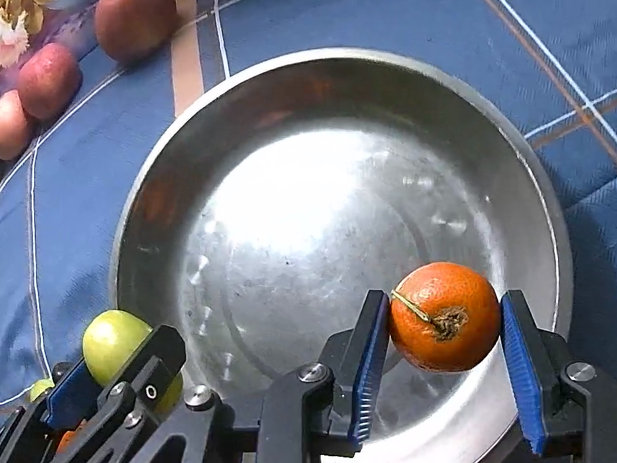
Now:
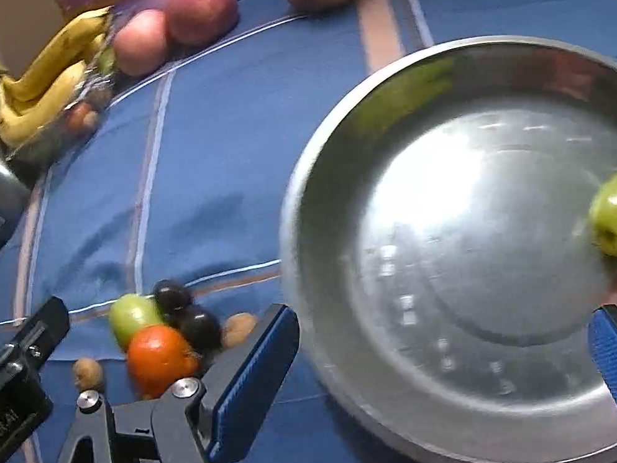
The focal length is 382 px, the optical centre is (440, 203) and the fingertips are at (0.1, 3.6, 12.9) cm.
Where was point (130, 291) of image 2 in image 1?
[44, 371]
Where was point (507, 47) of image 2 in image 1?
[285, 72]
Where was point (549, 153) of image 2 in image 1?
[348, 176]
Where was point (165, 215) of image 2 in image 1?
[53, 298]
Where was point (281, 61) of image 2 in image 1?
[114, 122]
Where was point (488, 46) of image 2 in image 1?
[265, 76]
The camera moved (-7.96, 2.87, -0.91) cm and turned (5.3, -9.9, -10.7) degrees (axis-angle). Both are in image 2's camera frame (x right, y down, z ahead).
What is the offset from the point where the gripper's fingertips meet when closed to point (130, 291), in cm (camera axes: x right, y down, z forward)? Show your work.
Same point in image 1: (44, 371)
Lens distortion: too large to triangulate
Depth ≈ 19.6 cm
Right of the camera ≈ -21.7 cm
Down from the camera ≈ 6.1 cm
Offset = (right, down, depth) - fingertips = (-21.7, 6.1, 19.6) - (0.1, 3.6, 12.9) = (-21.8, 2.5, 6.7) cm
Is that point where the fingertips would close? no
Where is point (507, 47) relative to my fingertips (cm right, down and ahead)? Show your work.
Same point in image 1: (285, 72)
Lens distortion: too large to triangulate
Depth ≈ 21.8 cm
Right of the camera ≈ 4.1 cm
Down from the camera ≈ -9.6 cm
Offset = (right, down, depth) - fingertips = (4.1, -9.6, 21.8) - (0.1, 3.6, 12.9) = (4.0, -13.2, 8.9) cm
Is that point where the fingertips would close? no
